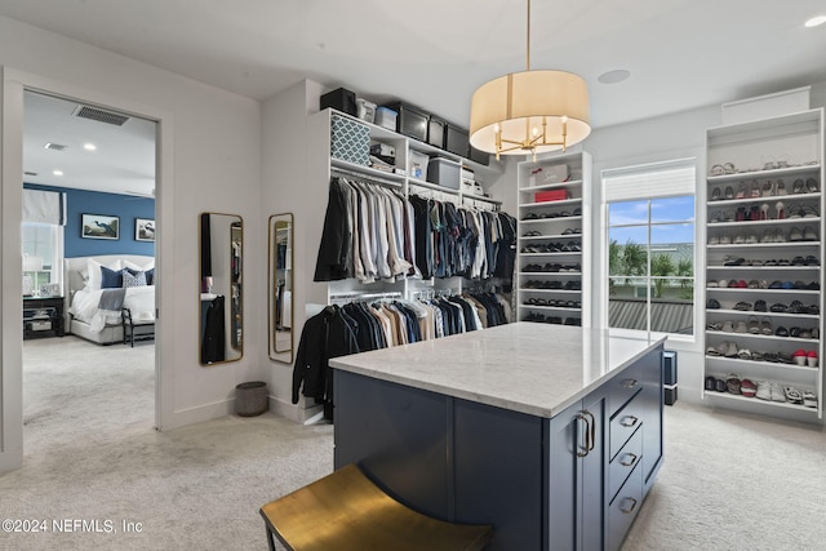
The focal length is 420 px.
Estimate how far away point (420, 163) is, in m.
4.164
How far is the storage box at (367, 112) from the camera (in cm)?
357.9
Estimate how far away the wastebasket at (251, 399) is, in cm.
354.9
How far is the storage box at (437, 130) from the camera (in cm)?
424.6
